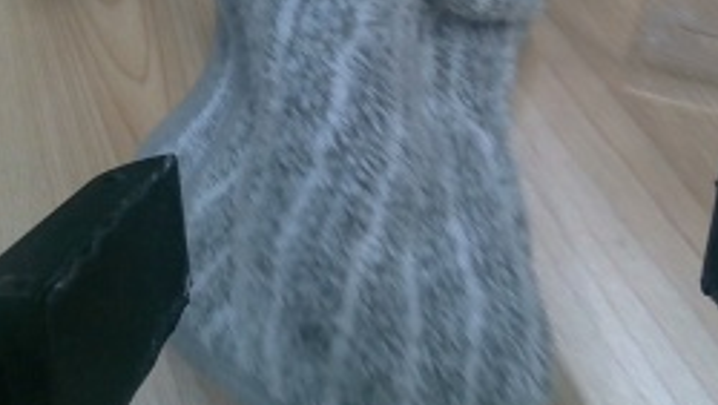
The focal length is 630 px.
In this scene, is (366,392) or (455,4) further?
(455,4)

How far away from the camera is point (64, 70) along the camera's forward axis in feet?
0.708

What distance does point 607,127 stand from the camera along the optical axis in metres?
0.178

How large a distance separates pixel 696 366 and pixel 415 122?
91 millimetres

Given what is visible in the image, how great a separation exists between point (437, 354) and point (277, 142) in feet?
0.172

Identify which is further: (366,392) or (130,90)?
(130,90)

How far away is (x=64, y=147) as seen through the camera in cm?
20.3

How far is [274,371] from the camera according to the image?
12.9cm

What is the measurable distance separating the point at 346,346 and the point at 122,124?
0.399ft

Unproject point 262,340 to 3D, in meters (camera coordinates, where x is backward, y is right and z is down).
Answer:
(-0.130, -0.019, 0.028)

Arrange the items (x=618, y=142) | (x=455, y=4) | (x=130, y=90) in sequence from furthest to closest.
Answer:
(x=130, y=90)
(x=618, y=142)
(x=455, y=4)

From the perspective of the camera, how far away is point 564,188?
17.2 cm

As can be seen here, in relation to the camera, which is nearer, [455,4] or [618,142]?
[455,4]

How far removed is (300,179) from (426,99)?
46 mm

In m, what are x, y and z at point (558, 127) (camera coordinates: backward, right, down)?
(-0.180, 0.059, -0.022)

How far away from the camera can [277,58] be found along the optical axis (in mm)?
125

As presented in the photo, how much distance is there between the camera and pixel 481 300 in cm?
12.8

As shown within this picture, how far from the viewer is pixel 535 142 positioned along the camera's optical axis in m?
0.179

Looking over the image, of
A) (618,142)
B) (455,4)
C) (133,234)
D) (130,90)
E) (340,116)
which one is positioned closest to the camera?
(133,234)

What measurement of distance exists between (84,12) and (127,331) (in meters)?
0.183

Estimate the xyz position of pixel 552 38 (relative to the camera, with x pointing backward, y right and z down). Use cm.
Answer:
(-19.3, 6.2, -5.2)

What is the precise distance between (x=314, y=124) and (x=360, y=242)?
0.97 inches

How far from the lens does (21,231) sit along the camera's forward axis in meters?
0.193
